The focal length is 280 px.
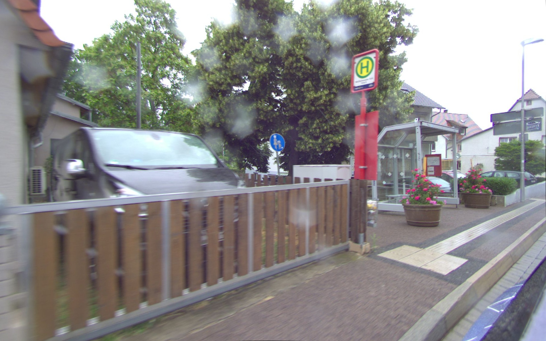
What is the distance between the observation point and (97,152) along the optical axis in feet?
10.9

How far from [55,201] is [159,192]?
93 centimetres

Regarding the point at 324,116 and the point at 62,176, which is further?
the point at 324,116

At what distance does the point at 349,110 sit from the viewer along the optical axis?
11.4 meters

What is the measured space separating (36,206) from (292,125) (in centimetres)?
1191

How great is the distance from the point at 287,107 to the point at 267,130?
1593 millimetres

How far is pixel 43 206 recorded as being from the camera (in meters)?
1.89

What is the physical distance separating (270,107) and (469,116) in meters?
50.8

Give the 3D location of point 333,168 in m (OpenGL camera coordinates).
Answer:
(1.11, -0.02, -4.84)

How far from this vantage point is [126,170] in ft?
8.93

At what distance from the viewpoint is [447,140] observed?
42584 mm

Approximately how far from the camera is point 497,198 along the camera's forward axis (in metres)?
9.95

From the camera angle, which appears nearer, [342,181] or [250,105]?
[342,181]

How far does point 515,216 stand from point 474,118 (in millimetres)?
51532

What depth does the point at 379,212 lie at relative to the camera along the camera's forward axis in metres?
8.36

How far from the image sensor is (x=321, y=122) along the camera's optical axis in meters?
10.2

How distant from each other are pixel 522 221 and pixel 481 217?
0.82m

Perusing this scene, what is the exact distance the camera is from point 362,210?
29.0ft

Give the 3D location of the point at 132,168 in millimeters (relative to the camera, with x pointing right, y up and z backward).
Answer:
(-1317, -11, -2725)

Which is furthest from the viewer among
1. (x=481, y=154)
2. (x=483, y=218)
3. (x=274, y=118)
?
(x=481, y=154)

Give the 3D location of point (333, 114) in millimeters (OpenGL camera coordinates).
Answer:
(2301, 1838, -10176)

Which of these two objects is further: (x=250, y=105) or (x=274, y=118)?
(x=274, y=118)

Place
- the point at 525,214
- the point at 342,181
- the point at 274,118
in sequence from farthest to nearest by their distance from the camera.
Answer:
the point at 274,118 > the point at 525,214 > the point at 342,181
